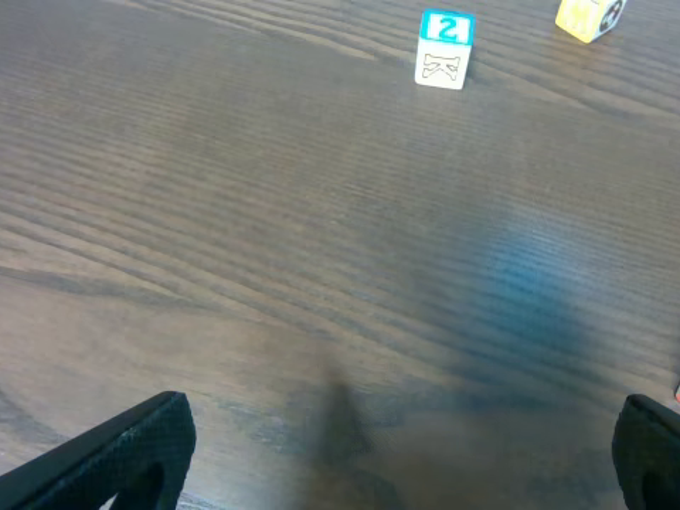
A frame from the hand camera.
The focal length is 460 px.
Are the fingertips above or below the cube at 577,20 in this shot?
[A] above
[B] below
B
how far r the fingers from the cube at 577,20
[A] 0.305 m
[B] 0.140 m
A
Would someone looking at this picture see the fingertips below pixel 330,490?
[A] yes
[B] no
B
